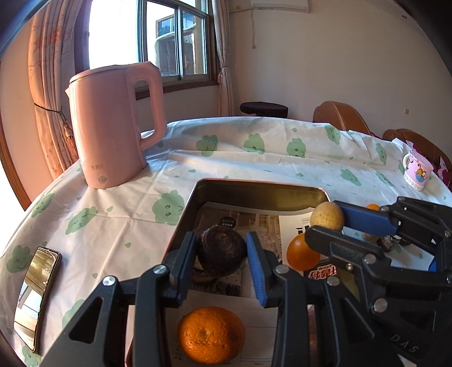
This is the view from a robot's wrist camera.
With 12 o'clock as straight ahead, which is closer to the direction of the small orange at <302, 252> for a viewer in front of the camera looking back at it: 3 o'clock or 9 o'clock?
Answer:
9 o'clock
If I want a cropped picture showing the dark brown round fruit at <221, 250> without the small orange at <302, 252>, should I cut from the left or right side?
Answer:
right
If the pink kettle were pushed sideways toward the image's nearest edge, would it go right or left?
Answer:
left
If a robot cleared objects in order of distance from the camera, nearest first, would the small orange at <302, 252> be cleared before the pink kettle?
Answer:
yes
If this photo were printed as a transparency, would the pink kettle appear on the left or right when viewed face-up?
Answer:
left
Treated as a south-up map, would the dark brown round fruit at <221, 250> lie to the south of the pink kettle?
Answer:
no
